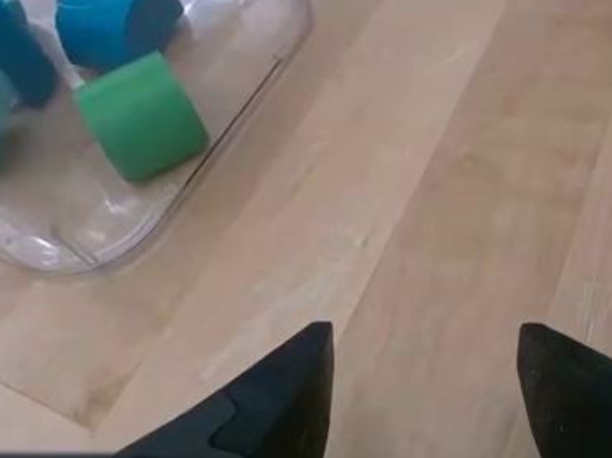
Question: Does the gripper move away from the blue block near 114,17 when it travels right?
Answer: Yes

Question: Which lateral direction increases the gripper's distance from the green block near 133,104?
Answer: Right

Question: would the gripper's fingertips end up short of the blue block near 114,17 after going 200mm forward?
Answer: No

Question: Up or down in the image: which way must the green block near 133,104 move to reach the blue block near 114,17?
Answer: Up

